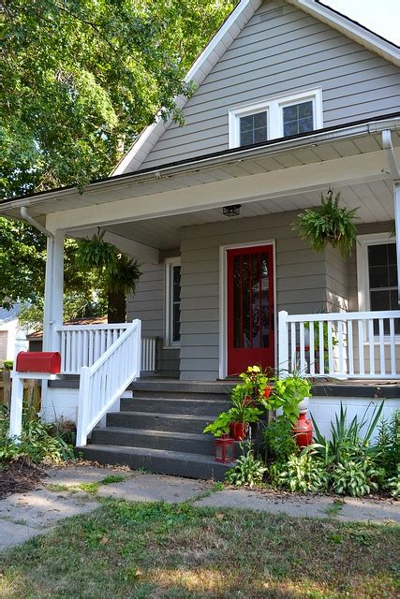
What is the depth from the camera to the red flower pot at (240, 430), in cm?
541.8
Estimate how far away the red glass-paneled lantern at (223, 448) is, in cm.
531.2
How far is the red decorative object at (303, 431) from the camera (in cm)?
512.1
